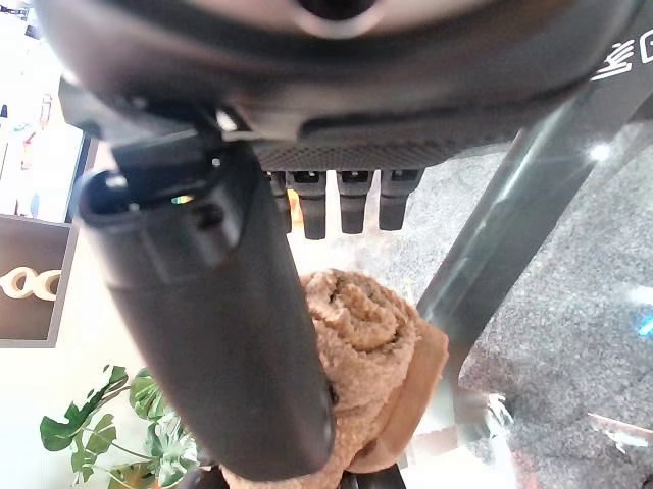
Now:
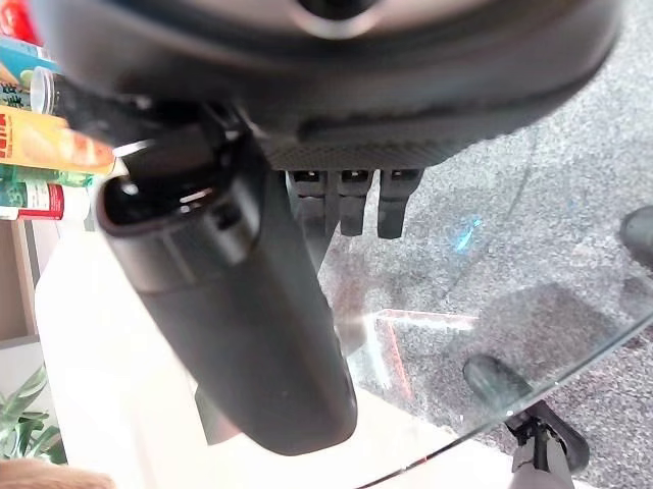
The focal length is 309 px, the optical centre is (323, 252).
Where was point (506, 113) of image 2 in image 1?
on the gripper
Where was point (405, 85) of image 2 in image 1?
on the gripper
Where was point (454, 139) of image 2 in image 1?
on the gripper
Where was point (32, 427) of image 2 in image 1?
hidden
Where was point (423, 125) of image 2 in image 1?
on the gripper
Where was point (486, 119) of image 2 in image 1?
on the gripper
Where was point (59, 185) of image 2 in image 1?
hidden
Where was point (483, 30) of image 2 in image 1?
on the gripper
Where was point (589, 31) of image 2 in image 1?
on the gripper
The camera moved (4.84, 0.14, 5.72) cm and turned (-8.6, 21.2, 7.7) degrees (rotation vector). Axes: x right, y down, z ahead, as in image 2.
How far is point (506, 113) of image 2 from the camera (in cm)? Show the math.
In image 1: it moves with the camera, so can't triangulate
Estimated depth ≈ 5.4 cm
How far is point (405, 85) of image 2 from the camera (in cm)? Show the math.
In image 1: it moves with the camera, so can't triangulate
Estimated depth ≈ 4.8 cm
